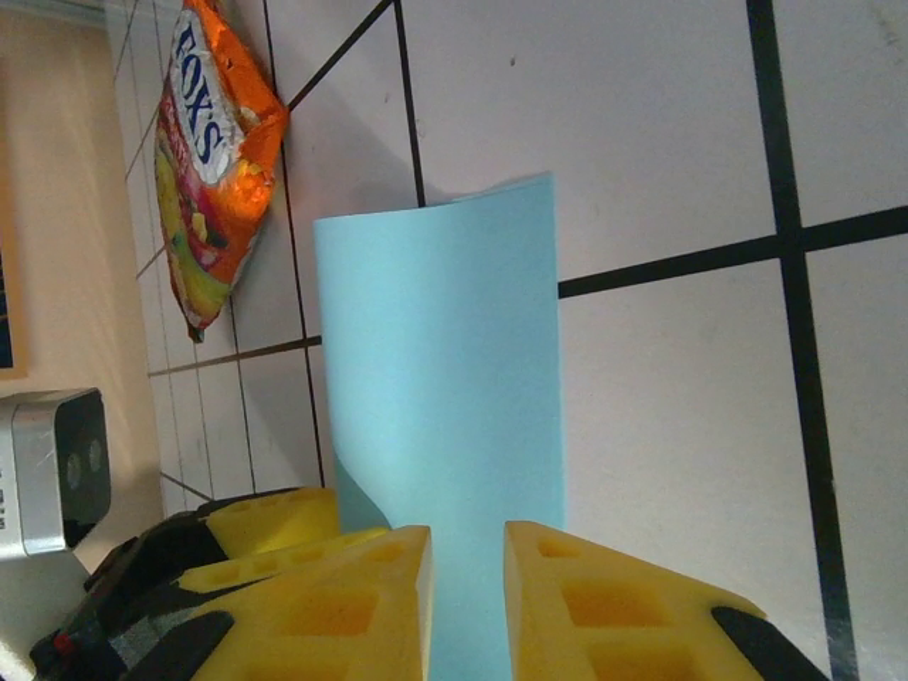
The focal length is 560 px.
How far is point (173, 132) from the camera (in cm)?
27.5
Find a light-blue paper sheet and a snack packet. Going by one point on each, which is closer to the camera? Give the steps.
Light-blue paper sheet: at (440, 294), depth: about 16.3 cm
Snack packet: at (222, 119), depth: about 23.7 cm
Comparison: 16.3 < 23.7
Answer: light-blue paper sheet
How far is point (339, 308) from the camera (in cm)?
18.8
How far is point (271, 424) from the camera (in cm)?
29.3
